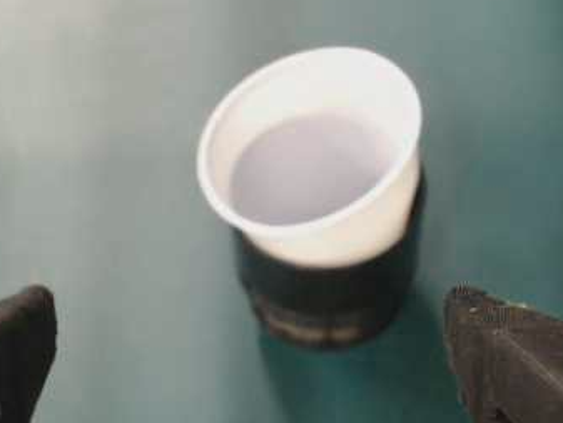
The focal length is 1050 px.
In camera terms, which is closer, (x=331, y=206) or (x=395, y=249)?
(x=395, y=249)

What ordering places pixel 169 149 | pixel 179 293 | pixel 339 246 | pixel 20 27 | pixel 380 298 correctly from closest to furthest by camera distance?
pixel 339 246, pixel 380 298, pixel 179 293, pixel 169 149, pixel 20 27

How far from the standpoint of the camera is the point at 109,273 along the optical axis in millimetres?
427

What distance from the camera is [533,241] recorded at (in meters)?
0.427

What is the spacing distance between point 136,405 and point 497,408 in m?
0.300

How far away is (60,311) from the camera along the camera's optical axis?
0.417 m

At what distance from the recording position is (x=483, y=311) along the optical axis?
111 millimetres

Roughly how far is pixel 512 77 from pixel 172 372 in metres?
0.207

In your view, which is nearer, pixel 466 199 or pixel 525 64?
pixel 466 199

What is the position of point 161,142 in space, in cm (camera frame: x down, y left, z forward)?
(-3.0, 5.3, 46.8)

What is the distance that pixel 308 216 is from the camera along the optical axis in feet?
1.350

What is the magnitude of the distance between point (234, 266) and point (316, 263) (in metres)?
0.082

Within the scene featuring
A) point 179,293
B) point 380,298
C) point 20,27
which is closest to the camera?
point 380,298

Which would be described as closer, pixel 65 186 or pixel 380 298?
pixel 380 298

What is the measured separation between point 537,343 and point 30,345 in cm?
5.4

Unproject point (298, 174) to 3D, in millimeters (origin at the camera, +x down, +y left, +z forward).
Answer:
(-14, -6, 404)

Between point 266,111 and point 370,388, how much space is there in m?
0.110

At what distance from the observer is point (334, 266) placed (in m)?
0.352

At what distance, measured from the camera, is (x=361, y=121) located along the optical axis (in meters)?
0.387

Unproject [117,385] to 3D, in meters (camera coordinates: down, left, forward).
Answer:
(0.066, 0.062, 0.395)

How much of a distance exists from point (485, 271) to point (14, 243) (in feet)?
0.637

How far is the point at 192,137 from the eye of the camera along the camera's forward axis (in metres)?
0.469

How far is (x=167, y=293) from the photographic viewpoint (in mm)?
420
